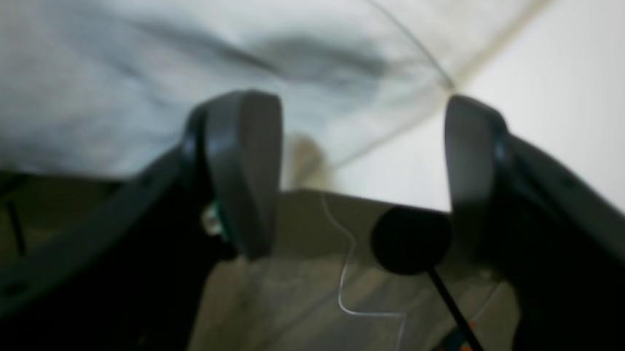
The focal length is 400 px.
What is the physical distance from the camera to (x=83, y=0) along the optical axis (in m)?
0.118

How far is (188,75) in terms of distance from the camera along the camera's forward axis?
0.126 meters

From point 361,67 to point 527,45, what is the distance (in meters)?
0.064

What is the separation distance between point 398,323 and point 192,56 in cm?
124.2

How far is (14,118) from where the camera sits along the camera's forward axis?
12.9cm

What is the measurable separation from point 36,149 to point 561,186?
5.79 inches

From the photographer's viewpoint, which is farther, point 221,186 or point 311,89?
point 311,89

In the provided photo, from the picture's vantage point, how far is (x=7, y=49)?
4.80 inches

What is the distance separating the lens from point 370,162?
0.491ft

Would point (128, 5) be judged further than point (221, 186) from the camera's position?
Yes

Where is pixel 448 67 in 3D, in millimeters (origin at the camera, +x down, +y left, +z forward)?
(-37, -47, 131)

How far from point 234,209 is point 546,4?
0.131m

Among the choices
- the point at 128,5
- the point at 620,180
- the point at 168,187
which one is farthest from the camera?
the point at 620,180

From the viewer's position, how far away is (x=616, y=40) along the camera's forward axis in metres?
0.140

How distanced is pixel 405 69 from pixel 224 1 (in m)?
0.061

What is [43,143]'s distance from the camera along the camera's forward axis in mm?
134

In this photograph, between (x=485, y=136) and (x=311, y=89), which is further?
(x=311, y=89)

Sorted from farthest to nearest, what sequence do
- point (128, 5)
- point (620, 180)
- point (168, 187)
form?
point (620, 180)
point (128, 5)
point (168, 187)

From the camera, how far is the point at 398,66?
5.19 inches

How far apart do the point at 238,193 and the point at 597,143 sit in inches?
6.14

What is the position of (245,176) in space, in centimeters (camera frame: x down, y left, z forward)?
(0.0, 1.3, 8.4)

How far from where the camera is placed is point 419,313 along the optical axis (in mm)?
1222

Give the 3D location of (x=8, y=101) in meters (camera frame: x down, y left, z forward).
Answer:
(-0.022, 0.089, 0.127)
